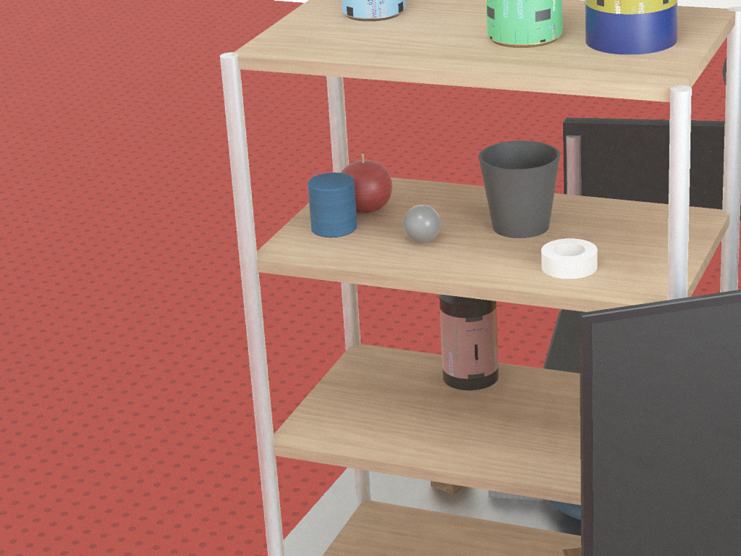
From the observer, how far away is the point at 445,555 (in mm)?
2130

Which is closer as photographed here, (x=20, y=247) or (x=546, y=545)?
(x=546, y=545)

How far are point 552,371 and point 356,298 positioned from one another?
250mm

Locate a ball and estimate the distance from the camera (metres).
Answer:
(421,224), 1.848 metres

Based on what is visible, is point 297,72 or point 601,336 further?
point 297,72

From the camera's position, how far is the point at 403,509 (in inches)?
87.69

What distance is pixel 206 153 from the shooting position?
226.38 inches

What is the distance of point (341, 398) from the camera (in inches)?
80.18

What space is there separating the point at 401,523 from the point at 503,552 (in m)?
0.140

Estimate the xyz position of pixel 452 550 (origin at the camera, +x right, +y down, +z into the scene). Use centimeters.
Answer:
(9.8, 32.5, 213.9)

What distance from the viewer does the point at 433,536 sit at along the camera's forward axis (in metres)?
2.168

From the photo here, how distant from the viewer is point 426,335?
449.3 centimetres

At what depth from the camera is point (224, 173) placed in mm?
5580

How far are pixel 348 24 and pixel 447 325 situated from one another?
0.375 meters

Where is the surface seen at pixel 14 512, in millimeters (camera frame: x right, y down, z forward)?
(-764, 503, 3844)

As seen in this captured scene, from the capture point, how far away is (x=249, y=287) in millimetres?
1865

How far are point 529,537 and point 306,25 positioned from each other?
2.292 ft

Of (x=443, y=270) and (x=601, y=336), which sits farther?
(x=443, y=270)
